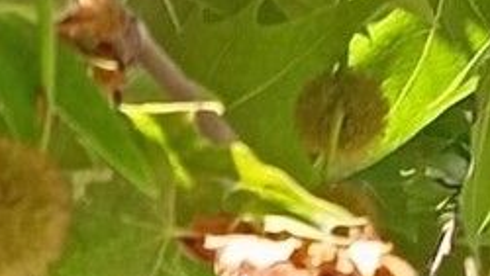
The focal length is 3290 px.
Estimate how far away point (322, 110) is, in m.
0.774
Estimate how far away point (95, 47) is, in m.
0.614
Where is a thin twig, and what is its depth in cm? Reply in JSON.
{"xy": [179, 83], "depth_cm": 62.9}
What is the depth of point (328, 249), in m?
0.603
